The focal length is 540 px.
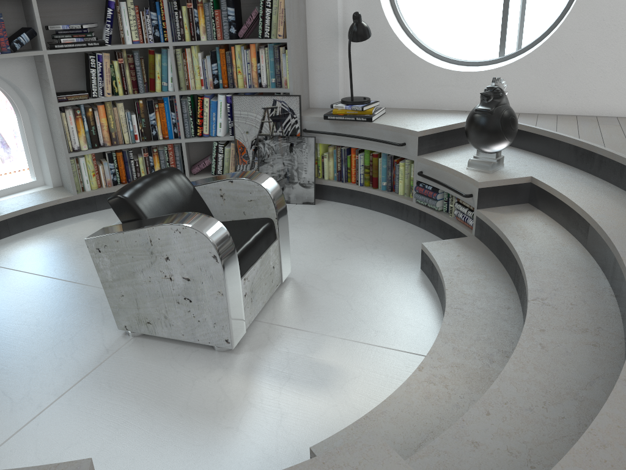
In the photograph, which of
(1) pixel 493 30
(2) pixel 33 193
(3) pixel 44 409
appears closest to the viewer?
(3) pixel 44 409

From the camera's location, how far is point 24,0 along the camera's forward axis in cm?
393

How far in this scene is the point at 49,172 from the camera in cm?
450

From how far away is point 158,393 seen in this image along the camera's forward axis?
2.35m

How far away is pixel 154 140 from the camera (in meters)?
4.50

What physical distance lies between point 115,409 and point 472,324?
1.59 metres

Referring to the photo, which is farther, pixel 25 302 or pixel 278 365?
pixel 25 302

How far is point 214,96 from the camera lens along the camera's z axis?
4.63 metres

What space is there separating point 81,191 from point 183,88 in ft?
3.86

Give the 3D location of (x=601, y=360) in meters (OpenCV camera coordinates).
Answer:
(1.01, 0.50, 1.90)

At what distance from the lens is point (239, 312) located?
2600mm

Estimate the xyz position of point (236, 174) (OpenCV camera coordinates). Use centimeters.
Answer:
(-43, -25, 307)

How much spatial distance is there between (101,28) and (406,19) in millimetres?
21135

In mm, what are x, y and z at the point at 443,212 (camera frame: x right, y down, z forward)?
(891, -41, 3699)

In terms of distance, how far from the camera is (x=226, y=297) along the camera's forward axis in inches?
96.8

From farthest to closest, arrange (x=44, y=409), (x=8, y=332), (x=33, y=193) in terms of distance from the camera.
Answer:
(x=33, y=193) > (x=8, y=332) > (x=44, y=409)

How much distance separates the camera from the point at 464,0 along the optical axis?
2249 cm

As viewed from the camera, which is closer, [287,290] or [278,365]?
[278,365]

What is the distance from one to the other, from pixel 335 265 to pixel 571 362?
5.61 feet

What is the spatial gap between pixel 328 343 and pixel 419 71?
2555 mm

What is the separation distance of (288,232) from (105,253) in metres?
1.03

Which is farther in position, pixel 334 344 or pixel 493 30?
pixel 493 30

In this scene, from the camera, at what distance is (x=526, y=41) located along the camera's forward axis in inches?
1805
